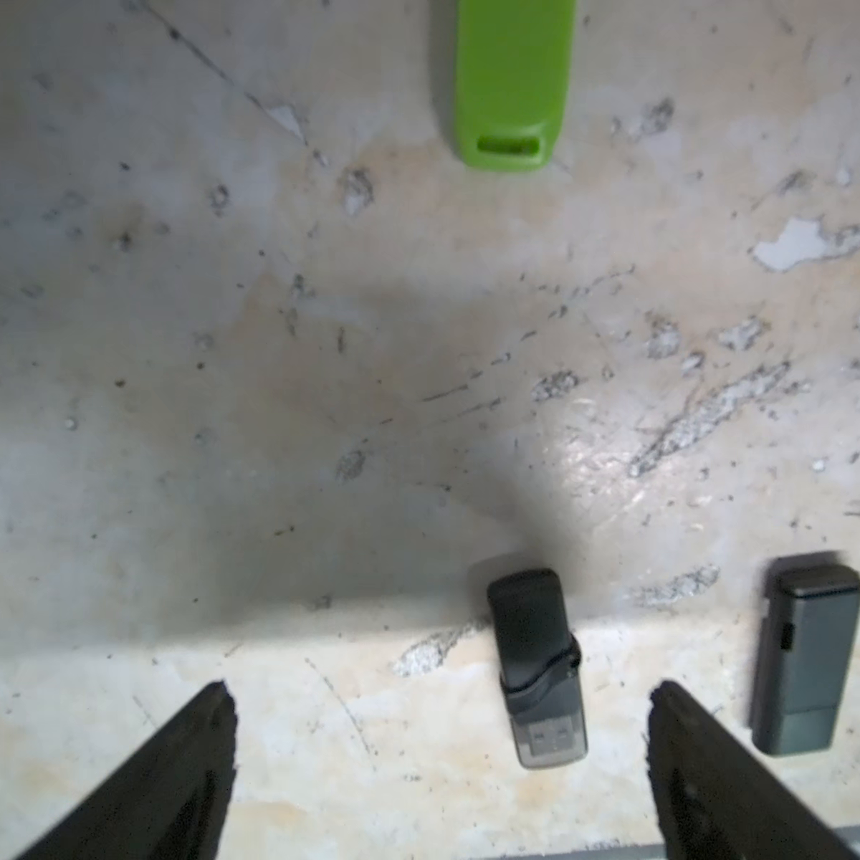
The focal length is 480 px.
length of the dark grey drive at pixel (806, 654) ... 5.4cm
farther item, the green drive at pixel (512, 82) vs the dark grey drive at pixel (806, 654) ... the dark grey drive
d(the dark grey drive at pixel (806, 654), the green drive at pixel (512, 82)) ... 13.7cm
